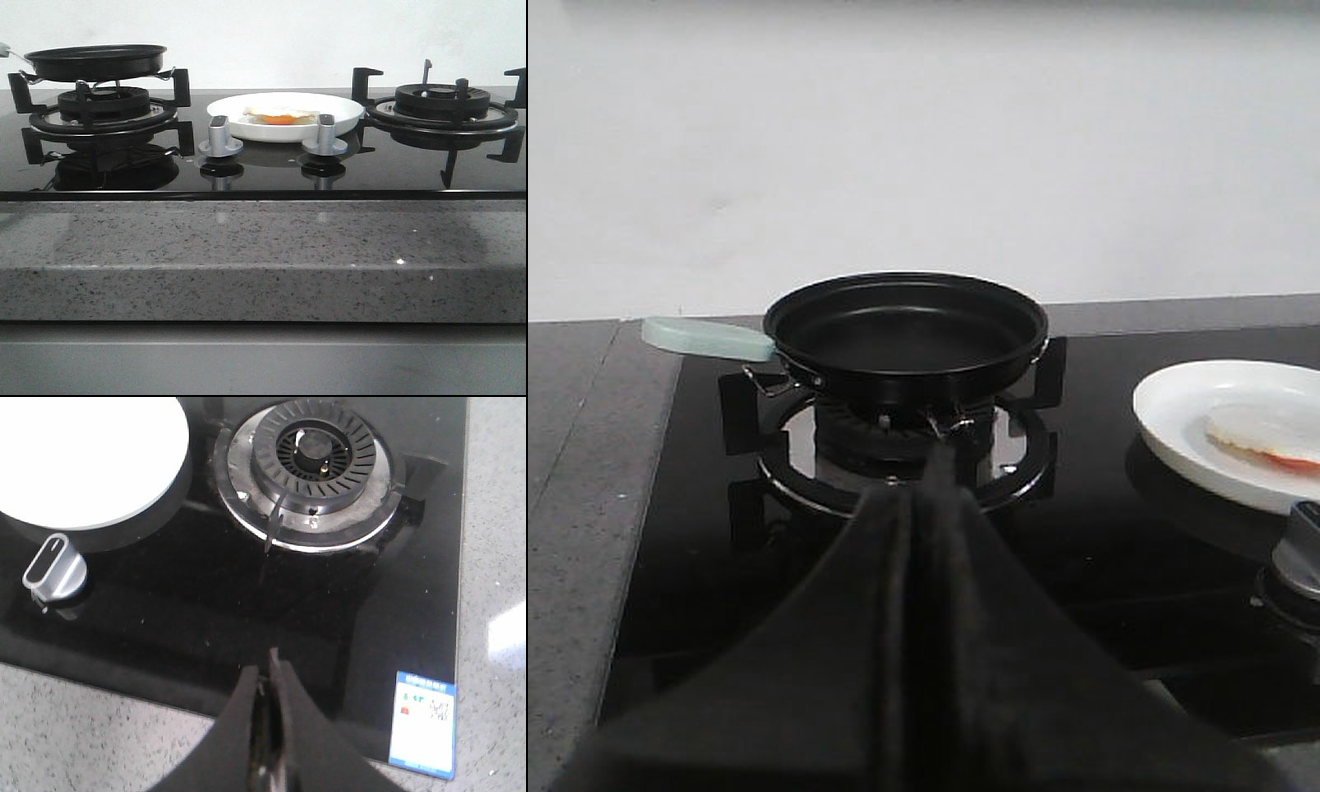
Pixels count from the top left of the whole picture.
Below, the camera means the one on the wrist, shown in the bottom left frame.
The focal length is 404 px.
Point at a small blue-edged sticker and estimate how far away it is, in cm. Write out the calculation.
Location: (425, 720)
Endpoints: (421, 773), (430, 678)
Size in pixels = √((430 − 421)² + (773 − 678)²) = 95 px
Actual size ≈ 6.8 cm
Depth = focal length × actual size / size in pixels = 404 × 6.8 / 95 = 28.9 cm
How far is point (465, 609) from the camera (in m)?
0.350
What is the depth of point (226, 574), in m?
0.340
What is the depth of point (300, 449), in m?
0.357
